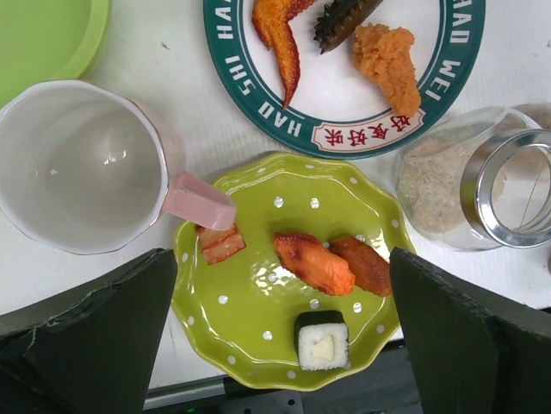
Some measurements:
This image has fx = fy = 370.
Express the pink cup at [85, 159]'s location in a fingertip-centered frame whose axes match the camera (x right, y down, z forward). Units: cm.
(-13.3, -5.3, 10.1)
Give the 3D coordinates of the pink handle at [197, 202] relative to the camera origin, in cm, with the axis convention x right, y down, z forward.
(-4.6, -0.4, 19.6)
